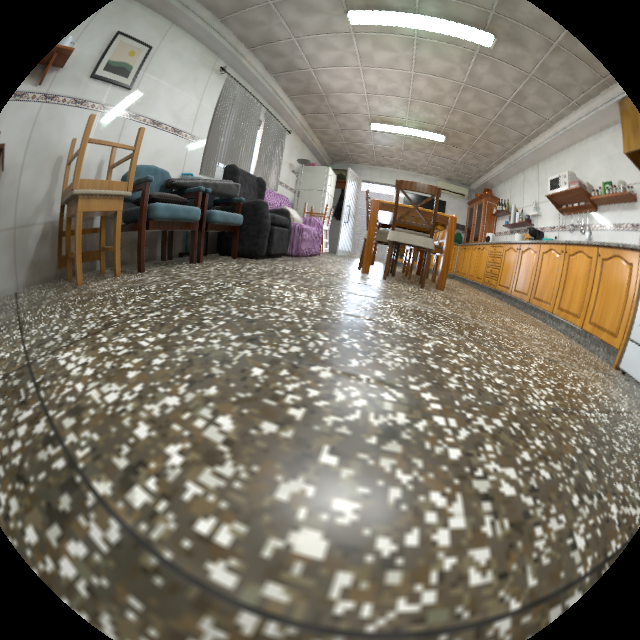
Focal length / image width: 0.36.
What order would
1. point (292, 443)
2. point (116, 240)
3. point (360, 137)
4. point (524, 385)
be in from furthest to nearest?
point (360, 137) > point (116, 240) > point (524, 385) > point (292, 443)

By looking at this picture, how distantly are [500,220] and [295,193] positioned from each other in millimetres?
4419

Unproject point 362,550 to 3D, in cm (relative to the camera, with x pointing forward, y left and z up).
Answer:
(13.2, -3.9, -21.1)

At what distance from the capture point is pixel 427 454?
0.829 ft

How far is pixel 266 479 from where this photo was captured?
0.202m

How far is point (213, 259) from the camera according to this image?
1967mm

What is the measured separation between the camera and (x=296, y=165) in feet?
12.834

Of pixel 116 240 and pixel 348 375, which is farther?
pixel 116 240

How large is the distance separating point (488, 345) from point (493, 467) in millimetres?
635

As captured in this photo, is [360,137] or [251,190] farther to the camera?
[360,137]

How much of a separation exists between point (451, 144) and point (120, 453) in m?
4.995

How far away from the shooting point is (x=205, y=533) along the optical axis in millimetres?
124

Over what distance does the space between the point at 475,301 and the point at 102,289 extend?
2710mm

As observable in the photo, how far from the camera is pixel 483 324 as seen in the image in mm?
1005

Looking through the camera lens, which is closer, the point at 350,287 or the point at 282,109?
the point at 350,287

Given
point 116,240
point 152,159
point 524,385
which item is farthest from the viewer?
point 152,159

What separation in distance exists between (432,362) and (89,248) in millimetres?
2109

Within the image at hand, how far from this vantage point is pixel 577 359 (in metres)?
0.670

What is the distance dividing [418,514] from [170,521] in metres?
0.250

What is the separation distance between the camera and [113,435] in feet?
0.604

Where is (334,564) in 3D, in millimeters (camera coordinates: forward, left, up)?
(117, -13, -212)

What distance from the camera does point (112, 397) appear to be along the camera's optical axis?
24.1 centimetres

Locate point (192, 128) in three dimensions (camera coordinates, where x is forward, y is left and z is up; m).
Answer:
(1.468, 1.271, 1.909)
